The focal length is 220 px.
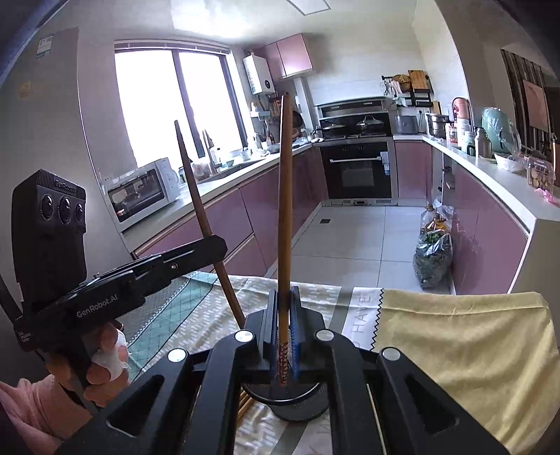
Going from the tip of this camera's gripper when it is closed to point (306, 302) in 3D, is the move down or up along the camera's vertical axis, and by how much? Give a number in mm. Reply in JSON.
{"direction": "down", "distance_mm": 66}

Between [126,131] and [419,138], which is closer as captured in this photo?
[126,131]

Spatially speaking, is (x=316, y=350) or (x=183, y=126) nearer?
(x=316, y=350)

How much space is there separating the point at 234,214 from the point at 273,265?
57.1 cm

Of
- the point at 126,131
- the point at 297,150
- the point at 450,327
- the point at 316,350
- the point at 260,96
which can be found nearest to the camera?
the point at 316,350

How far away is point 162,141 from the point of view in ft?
4.537

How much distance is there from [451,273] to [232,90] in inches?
106.30

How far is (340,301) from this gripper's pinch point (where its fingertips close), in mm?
234

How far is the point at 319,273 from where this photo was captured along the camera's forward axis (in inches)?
61.58

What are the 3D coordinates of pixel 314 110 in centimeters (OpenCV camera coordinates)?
(44.8, -173.9, 241.7)

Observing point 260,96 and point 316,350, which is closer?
point 316,350

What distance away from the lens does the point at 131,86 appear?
99.7 centimetres

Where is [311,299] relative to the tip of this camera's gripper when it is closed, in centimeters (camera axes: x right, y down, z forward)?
(5.2, 6.1, 22.8)

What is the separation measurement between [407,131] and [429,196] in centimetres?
73.0

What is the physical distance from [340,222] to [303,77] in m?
1.967

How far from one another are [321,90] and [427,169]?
1.643m

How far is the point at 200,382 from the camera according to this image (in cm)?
6.5

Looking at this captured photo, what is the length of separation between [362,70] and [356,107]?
1.790ft

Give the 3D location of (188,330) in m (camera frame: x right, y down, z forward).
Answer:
(-0.174, 0.166, 0.353)

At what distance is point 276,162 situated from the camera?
5.240 ft

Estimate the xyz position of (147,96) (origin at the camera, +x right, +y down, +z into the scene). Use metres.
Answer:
(-1.051, -1.149, 1.151)

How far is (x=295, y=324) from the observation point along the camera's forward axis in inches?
3.50

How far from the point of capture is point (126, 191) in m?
0.810

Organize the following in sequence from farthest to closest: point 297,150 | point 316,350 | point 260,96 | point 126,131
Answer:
point 260,96 > point 297,150 > point 126,131 > point 316,350

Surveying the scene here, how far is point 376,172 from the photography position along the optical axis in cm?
206.0

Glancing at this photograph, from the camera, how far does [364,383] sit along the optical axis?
0.169 ft

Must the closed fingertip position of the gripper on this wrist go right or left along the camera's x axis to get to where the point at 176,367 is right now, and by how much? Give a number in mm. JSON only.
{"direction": "left", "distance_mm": 37}
